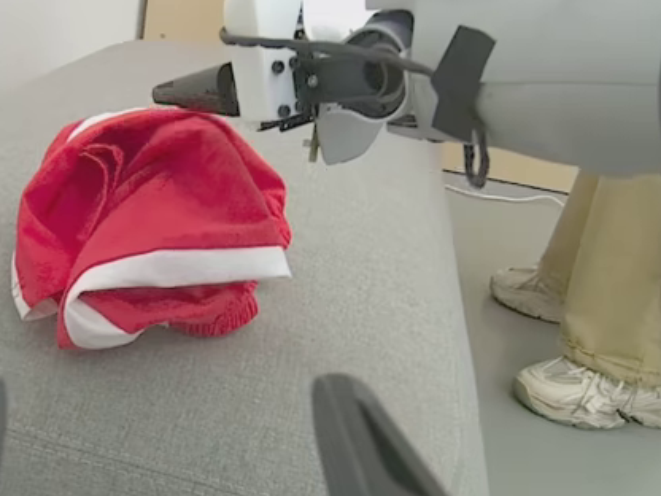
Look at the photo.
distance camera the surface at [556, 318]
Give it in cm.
146.3 centimeters

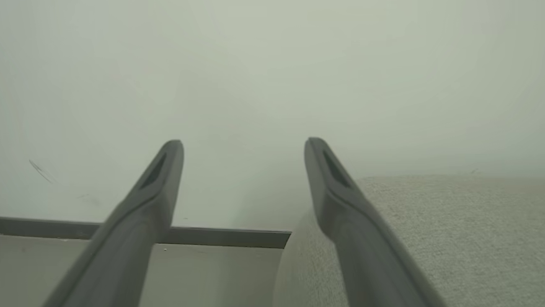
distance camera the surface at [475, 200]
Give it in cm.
28.0 centimeters

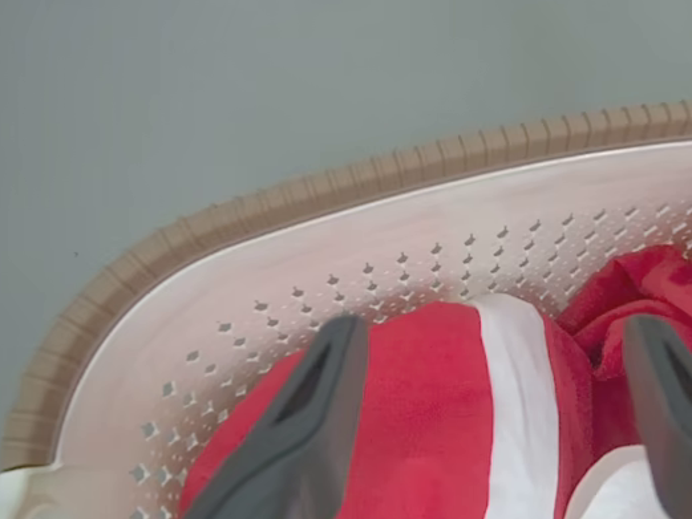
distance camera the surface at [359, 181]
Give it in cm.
18.1 centimeters

